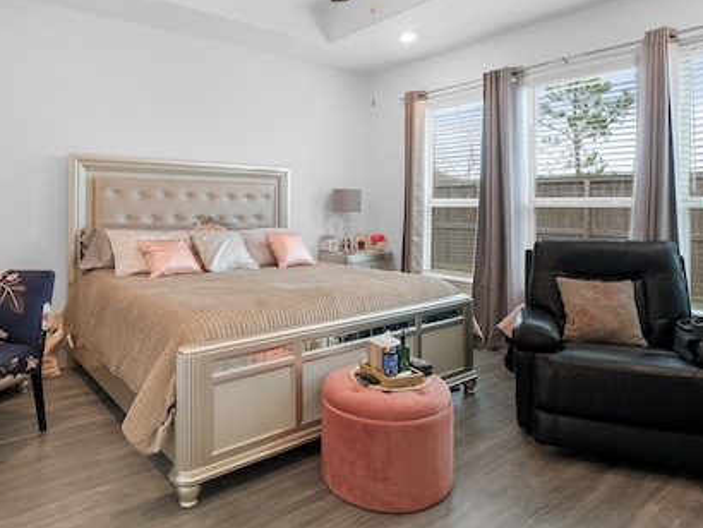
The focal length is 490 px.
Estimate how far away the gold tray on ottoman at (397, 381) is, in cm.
210.2
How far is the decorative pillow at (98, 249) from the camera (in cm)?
349.8
